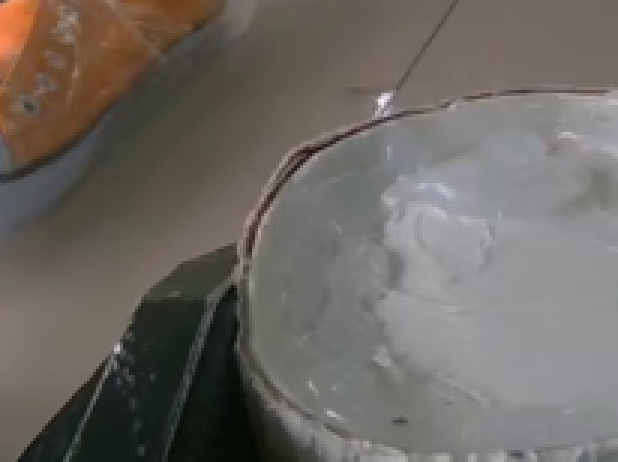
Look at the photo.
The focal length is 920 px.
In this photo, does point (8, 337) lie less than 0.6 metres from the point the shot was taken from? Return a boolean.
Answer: True
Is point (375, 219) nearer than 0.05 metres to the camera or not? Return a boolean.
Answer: False
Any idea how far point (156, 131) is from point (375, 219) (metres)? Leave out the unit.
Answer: 0.372
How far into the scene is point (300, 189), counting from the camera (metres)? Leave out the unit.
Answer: 0.094
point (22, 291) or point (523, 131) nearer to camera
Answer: point (523, 131)
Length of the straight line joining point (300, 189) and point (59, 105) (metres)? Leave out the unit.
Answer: 0.327
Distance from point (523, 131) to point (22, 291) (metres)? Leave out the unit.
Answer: 0.301
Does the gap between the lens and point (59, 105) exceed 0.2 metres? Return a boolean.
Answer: True
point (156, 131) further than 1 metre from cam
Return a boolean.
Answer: False
